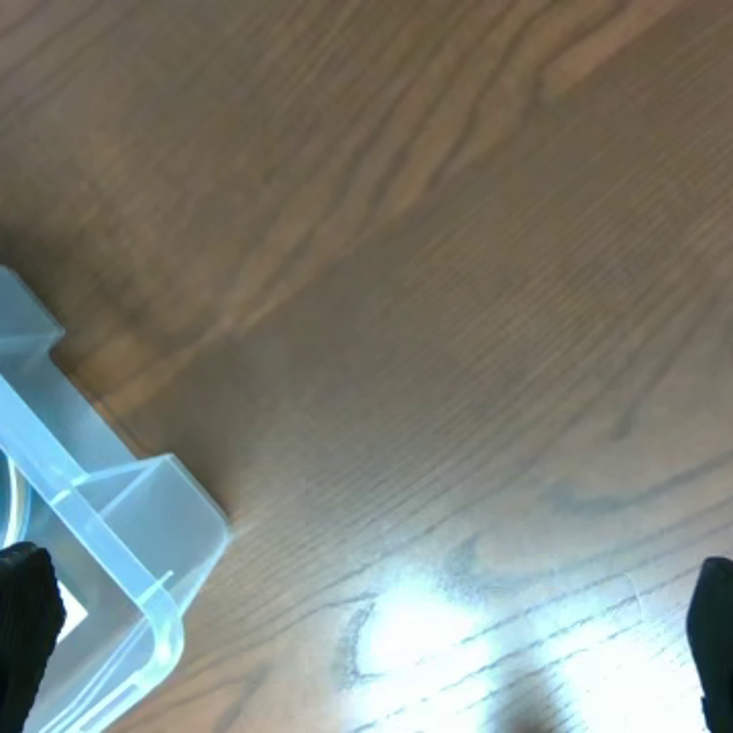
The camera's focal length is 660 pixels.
Q1. What is the distance that the fingertips are from the container at (123, 520)? Answer in inches. Return JSON.
A1. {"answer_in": 9.8}

